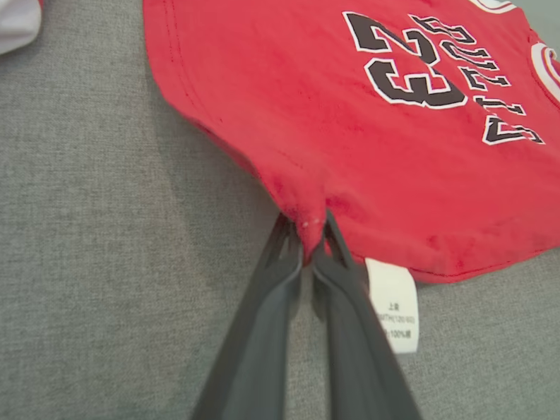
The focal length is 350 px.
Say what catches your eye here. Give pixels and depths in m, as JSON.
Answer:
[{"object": "garment", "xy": [409, 132], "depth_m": 0.218}]

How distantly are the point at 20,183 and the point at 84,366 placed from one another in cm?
7.4

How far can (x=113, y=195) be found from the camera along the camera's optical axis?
0.477 ft

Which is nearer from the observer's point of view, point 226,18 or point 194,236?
point 194,236

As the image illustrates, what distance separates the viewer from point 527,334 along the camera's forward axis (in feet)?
0.636

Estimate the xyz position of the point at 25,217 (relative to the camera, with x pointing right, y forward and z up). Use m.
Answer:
(-0.097, 0.132, -0.003)

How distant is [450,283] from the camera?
185 millimetres

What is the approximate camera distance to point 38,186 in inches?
5.41

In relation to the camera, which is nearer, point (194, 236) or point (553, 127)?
point (194, 236)

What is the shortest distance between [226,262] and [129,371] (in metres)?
0.053

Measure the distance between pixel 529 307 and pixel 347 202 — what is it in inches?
5.33

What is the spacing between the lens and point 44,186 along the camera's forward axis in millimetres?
138

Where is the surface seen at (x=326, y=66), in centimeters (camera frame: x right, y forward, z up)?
(3.0, 21.5, 9.2)

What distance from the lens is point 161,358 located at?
13.1 cm

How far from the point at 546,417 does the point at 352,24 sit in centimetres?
28.1

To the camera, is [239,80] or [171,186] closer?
[171,186]

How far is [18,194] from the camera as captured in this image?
0.440 feet

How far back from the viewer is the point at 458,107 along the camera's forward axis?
0.244 metres
